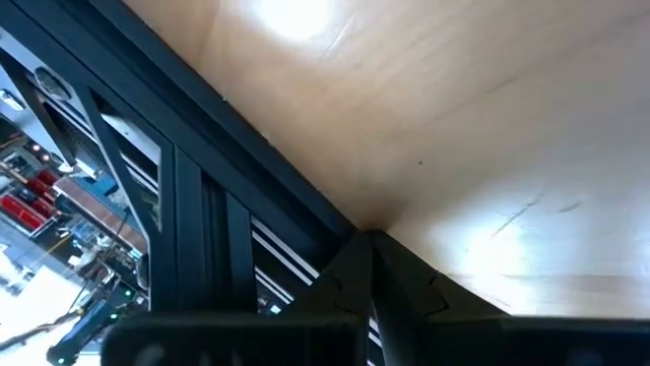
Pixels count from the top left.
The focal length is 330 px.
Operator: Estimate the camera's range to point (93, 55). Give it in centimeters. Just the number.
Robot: 8.5
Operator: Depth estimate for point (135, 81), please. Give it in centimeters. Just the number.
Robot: 8.8
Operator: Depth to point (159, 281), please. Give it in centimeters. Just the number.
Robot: 8.2
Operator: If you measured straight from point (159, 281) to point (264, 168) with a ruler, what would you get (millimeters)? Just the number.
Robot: 41
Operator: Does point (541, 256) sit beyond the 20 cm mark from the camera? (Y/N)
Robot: N
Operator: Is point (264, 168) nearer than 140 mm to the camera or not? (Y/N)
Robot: Y
